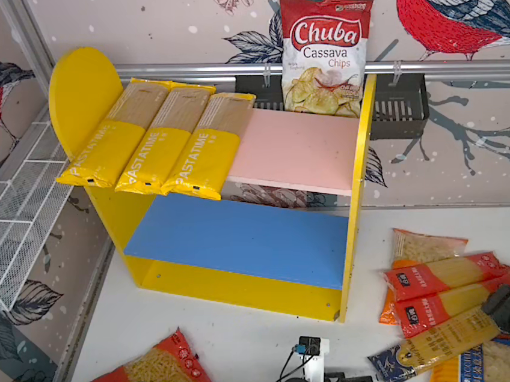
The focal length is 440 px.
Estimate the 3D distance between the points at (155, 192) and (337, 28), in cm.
48.0
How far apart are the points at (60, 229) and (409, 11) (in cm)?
90.6
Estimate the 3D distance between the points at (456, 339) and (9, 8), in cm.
108.2
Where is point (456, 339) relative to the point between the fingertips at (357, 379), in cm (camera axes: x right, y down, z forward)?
21.3, -5.5, 8.7
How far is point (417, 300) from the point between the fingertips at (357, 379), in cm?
25.5
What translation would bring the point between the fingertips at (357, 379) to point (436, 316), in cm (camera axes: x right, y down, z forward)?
19.1, -9.5, 14.2
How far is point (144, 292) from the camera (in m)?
1.073
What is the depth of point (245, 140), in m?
0.783
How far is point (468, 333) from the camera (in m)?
0.904
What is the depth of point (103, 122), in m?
0.796
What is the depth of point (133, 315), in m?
1.030
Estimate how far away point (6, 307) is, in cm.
65.9
